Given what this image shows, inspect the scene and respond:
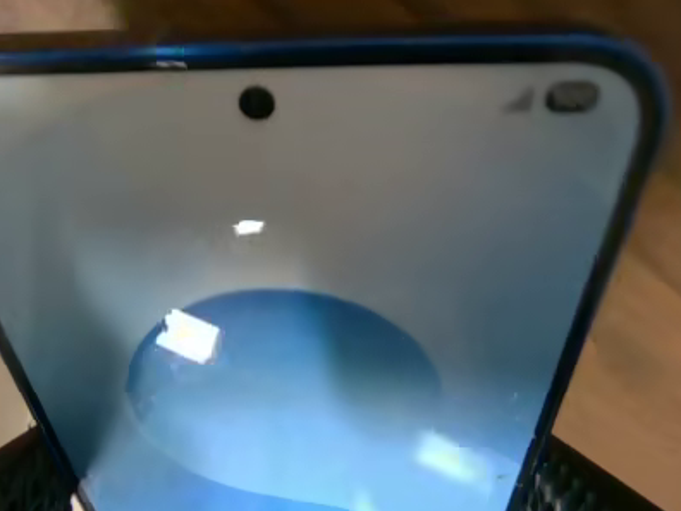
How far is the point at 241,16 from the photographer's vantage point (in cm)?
9.0

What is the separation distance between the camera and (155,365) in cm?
7.4

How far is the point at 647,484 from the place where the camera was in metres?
0.158

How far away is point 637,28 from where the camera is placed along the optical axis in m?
0.098

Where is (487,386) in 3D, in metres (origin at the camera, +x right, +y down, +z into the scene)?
(0.020, 0.018, 0.077)

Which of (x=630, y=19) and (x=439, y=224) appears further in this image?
(x=630, y=19)

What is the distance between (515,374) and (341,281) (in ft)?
0.091

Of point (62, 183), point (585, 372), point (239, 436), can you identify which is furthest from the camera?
point (585, 372)

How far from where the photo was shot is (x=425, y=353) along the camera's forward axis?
0.242 ft

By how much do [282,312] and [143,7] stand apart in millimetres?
55

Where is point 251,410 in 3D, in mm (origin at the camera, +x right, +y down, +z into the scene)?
(-13, 22, 79)

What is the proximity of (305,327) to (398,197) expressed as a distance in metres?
0.021

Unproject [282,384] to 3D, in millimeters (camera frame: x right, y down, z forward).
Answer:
(-8, 18, 77)

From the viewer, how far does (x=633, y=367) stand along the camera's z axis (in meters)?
0.137

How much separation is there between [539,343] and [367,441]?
0.093 feet

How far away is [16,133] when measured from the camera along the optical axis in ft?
0.185

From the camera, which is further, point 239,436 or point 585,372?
point 585,372

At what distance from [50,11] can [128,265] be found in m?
0.049

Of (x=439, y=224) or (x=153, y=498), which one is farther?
(x=153, y=498)

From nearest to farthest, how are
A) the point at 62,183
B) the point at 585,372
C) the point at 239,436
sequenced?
the point at 62,183 → the point at 239,436 → the point at 585,372

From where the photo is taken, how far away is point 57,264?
6.5cm

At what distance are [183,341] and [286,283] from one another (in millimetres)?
17

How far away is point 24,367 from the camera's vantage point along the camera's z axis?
2.91 inches
